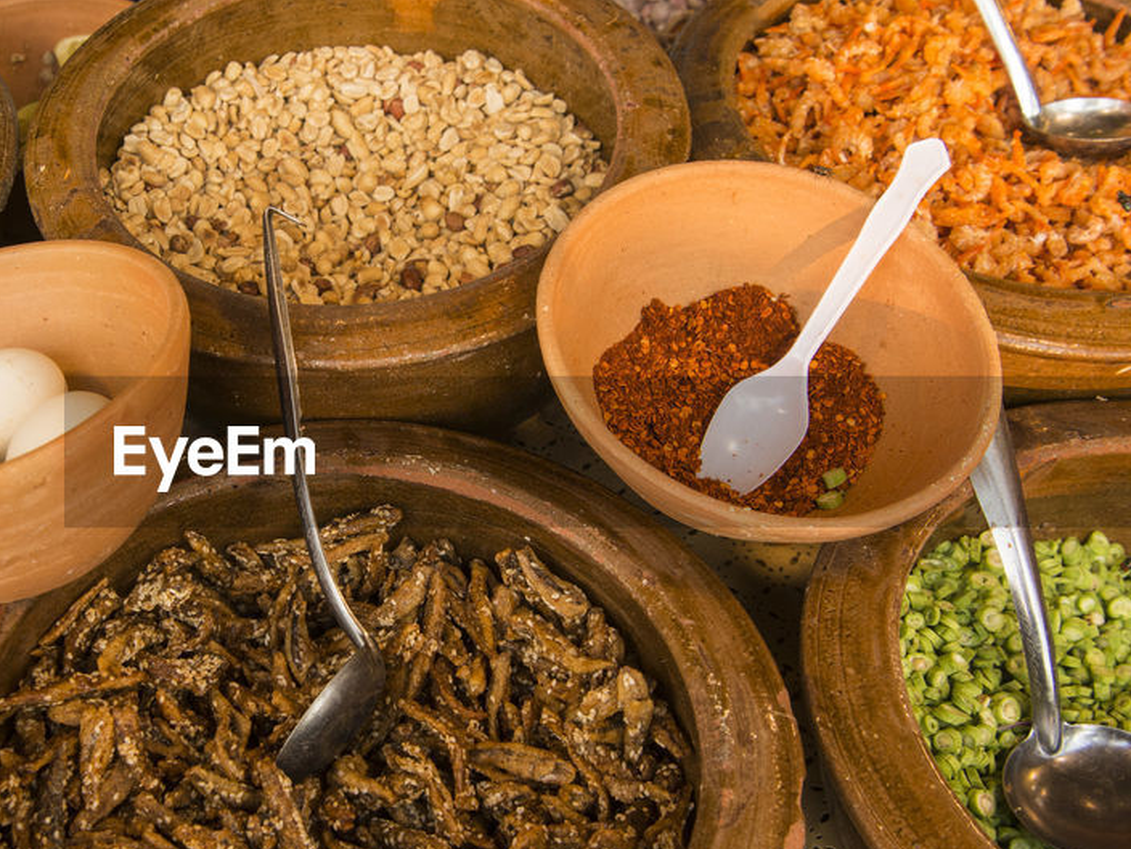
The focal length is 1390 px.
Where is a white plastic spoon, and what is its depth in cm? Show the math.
Location: (784, 383)
Endpoints: (723, 478), (937, 140)
Size in pixels = √((937 − 723)² + (478 − 140)²) = 400 px
Actual size ≈ 14.8 cm
Depth = focal length × actual size / size in pixels = 1390 × 14.8 / 400 = 51.4 cm
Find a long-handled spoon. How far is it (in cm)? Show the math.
Location: (365, 655)
Endpoints: (270, 206), (328, 767)
Size in pixels = √((328 − 270)² + (767 − 206)²) = 564 px
Actual size ≈ 19.7 cm
Depth = focal length × actual size / size in pixels = 1390 × 19.7 / 564 = 48.6 cm
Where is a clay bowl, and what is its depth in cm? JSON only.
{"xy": [1083, 317], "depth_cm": 54.3}
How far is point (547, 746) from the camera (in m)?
0.50
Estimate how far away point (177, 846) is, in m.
0.47
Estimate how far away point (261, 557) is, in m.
0.54
